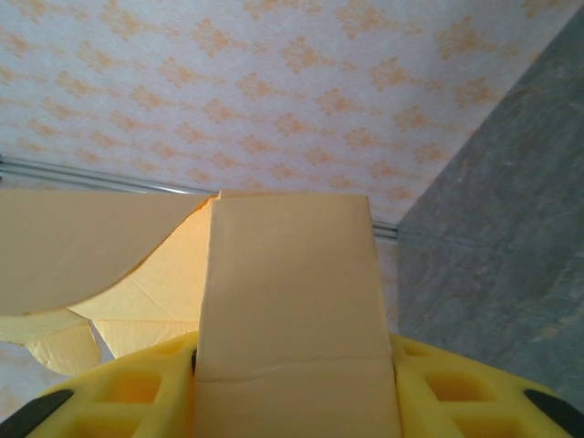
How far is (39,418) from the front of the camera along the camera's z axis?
55mm

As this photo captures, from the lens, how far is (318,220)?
8.7 centimetres

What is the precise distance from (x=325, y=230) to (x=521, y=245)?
1.314ft

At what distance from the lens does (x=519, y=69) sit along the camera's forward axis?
0.450 metres

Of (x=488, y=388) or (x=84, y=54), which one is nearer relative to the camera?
(x=488, y=388)

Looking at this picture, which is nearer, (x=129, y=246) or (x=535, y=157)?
(x=129, y=246)

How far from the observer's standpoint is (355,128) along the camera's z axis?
596 mm

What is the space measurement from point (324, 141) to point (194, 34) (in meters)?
0.271

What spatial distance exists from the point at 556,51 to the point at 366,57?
0.214m

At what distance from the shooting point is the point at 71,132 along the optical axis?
0.712m

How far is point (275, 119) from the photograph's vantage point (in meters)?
0.606

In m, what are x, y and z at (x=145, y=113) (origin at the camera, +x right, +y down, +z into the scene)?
(-0.269, -0.183, 0.635)

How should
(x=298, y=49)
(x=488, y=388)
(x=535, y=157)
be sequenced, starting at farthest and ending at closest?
(x=298, y=49) > (x=535, y=157) > (x=488, y=388)

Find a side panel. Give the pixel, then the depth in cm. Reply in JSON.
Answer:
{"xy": [287, 292], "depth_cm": 7.7}

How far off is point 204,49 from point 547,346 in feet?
1.769

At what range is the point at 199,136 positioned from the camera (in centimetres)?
67.4

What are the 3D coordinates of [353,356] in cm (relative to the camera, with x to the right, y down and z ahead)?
(1.2, 2.8, 7.1)

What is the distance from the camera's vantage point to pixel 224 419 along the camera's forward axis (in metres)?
0.062
